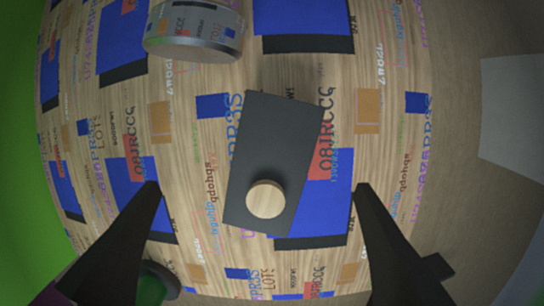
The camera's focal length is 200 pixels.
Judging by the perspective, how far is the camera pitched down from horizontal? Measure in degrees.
76 deg.
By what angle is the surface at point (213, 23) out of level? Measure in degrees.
42 deg.
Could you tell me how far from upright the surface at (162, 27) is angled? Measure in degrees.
84 deg.
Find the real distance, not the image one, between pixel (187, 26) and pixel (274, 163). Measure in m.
0.12 meters.
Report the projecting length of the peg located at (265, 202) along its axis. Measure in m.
0.01 meters.
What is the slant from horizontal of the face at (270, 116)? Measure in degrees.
0 deg.
